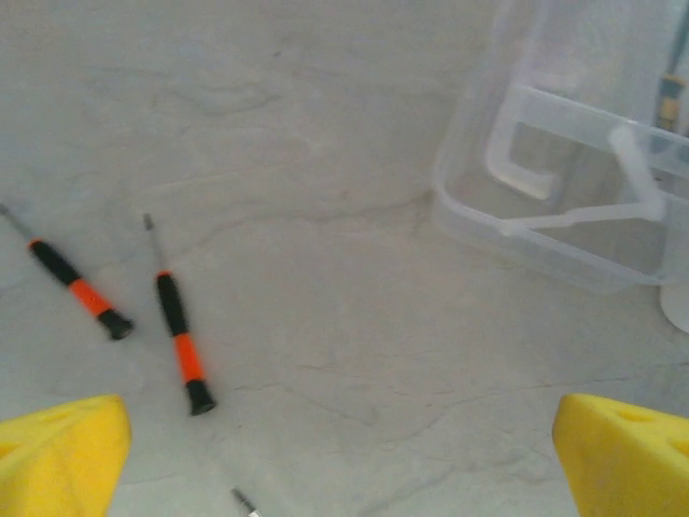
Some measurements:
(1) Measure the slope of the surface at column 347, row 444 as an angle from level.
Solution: about 0 degrees
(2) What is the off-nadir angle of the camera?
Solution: about 24 degrees
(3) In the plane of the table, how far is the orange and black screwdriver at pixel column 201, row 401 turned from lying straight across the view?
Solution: about 66 degrees
